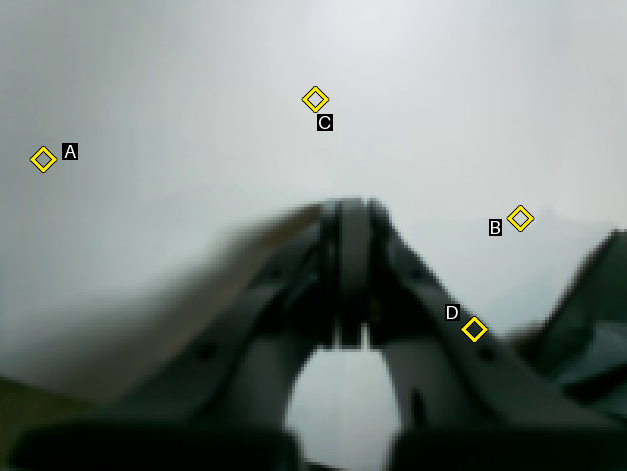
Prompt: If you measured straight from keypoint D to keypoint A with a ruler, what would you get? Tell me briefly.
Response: Roughly 0.108 m in a straight line.

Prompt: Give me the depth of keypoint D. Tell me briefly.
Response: About 0.066 m from the camera.

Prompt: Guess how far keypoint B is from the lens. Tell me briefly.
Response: It's about 0.151 m away.

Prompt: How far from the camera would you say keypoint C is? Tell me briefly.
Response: 0.109 m, roughly.

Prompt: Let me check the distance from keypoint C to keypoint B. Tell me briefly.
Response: approx 0.107 m

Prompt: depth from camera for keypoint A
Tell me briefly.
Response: Keypoint A sits about 0.094 m away.

